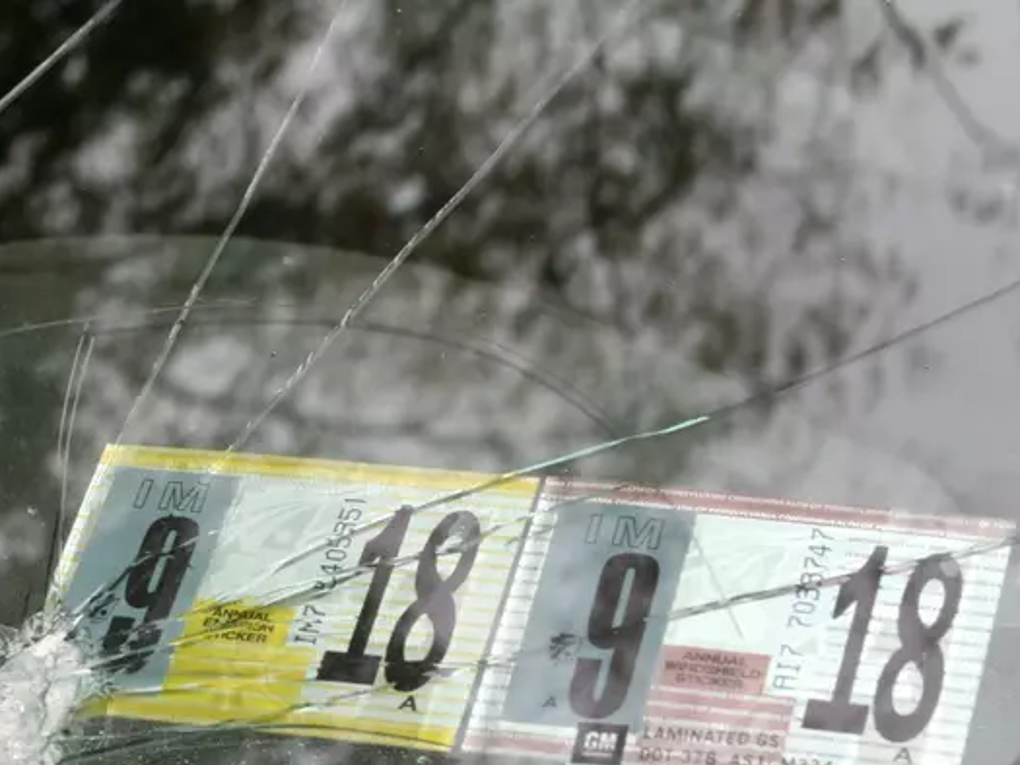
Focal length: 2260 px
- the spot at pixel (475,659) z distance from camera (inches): 13
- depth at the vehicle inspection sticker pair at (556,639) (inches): 13
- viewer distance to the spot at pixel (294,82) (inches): 14
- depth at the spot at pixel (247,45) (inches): 15
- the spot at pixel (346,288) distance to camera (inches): 14
